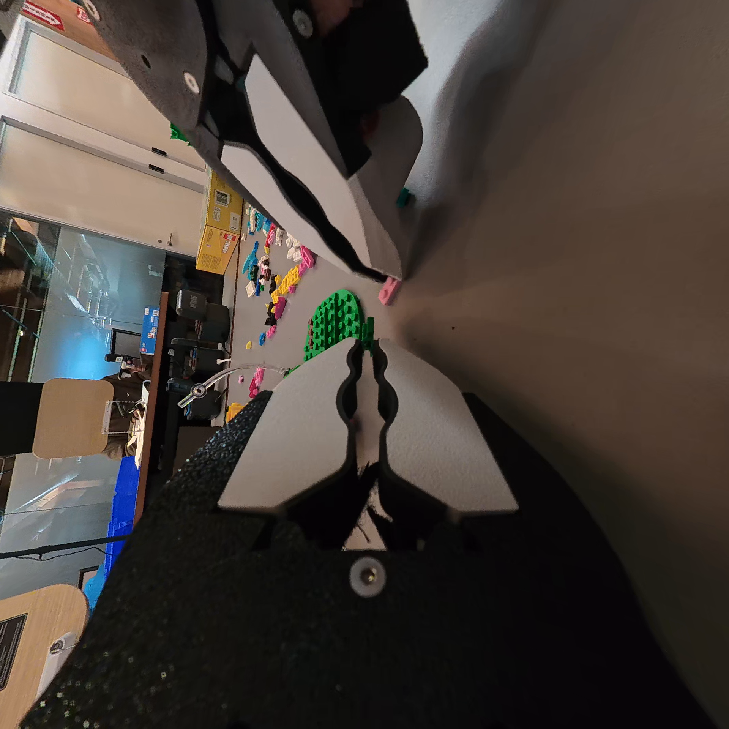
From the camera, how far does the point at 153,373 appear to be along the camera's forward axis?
1.51m

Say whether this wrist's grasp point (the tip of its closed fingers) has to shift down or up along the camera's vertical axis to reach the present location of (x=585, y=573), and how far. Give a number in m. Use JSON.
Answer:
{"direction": "down", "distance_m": 0.046}

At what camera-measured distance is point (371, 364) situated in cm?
17.0

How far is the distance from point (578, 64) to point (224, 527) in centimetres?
15.7

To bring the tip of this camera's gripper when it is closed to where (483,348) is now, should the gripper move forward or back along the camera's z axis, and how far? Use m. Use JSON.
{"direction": "back", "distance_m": 0.033}

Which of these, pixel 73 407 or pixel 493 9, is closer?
pixel 493 9

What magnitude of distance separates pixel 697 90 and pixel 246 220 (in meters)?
0.59

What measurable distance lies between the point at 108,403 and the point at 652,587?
185.7 centimetres

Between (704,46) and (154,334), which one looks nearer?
(704,46)

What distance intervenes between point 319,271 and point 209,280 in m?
4.37

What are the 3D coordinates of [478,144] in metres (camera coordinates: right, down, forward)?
(0.045, -0.088, 0.122)

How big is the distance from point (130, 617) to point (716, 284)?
0.12 metres

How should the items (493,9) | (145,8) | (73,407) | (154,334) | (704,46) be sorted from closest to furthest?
(704,46)
(145,8)
(493,9)
(73,407)
(154,334)

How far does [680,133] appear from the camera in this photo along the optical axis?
0.235 ft

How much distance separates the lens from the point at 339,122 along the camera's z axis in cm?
9.4

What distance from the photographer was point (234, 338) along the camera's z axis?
0.53 meters

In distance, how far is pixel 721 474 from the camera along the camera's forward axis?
0.06m

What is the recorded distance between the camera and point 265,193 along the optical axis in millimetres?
139

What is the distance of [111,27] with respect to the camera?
0.11 metres

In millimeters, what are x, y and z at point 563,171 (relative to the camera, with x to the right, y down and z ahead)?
(61, -59, 93)

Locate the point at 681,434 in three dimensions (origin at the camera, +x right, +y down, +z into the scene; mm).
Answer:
(69, 15, 67)

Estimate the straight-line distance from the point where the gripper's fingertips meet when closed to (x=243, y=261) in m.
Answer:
0.47

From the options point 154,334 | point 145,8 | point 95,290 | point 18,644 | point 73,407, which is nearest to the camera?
point 145,8

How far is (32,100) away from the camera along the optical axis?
125.02 inches

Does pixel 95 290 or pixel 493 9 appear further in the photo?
pixel 95 290

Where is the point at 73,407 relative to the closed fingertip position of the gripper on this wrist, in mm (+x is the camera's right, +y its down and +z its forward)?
(-1277, 200, 1196)

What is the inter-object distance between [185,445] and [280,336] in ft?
1.39
